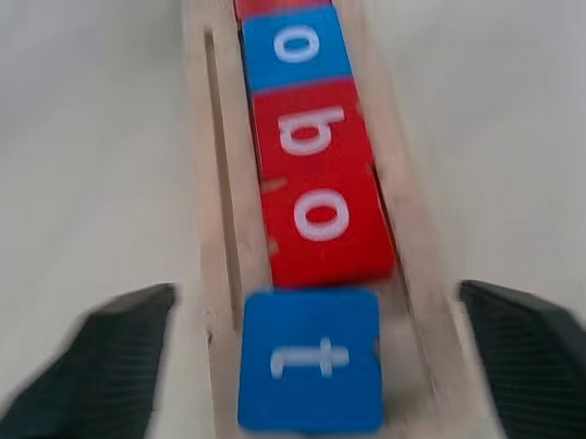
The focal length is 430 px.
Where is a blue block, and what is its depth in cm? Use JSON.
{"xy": [310, 376], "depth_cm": 9.2}
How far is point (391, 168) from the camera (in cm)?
12.0
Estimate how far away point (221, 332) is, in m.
0.108
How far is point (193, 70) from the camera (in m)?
0.141
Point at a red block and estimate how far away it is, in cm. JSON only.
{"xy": [310, 127], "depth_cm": 11.9}
